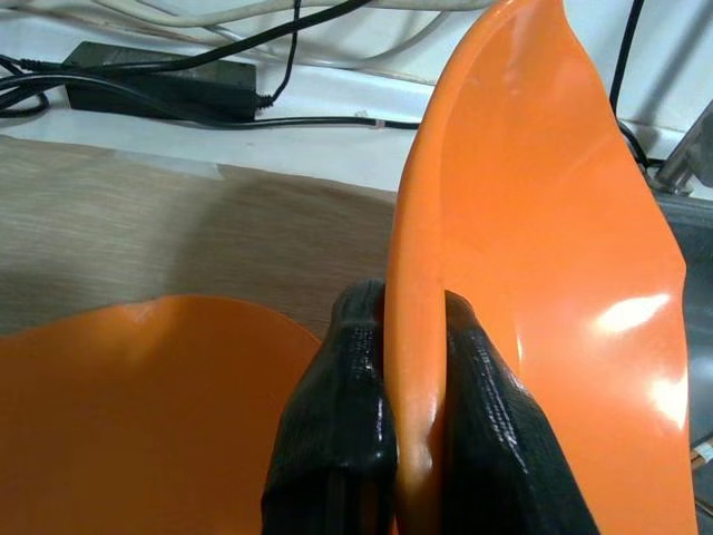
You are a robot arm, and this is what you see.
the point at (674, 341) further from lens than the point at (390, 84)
no

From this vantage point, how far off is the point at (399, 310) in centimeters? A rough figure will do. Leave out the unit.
7

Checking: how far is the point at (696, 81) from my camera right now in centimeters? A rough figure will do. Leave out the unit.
44

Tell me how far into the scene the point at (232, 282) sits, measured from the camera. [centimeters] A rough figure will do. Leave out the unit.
23

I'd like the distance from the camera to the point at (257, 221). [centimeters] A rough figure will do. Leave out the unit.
27

